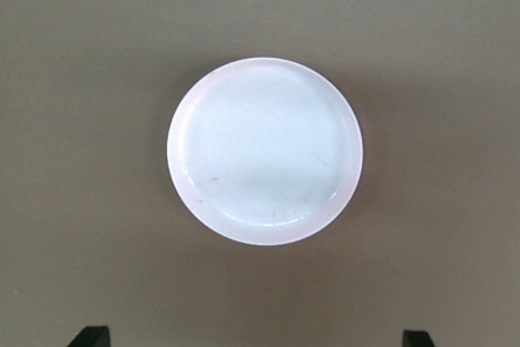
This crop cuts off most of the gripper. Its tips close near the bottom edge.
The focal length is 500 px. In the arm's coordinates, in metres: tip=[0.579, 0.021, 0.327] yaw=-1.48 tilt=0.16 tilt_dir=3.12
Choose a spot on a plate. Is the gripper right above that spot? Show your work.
Plate: at (266, 152)
Spot straight below the gripper: (284, 131)
Error right in the picture ~ -0.018 m
Error up in the picture ~ -0.020 m
Picture right, in the arm's axes = (cos(yaw), sin(yaw)) = (cos(-1.48), sin(-1.48)) = (0.091, -0.996)
Picture up, in the arm's axes = (-sin(yaw), cos(yaw)) = (0.996, 0.091)
Move = error right * picture right + error up * picture up = -0.018 * (0.091, -0.996) + (-0.020) * (0.996, 0.091) = (-0.022, 0.016) m
Target = tip + move = (0.579, 0.021) + (-0.022, 0.016) = (0.557, 0.037) m
Distance to move = sqrt((-0.022)**2 + 0.016**2) = 0.027 m
Lined up (within 0.02 m)? 0.027 >= 0.02, so no
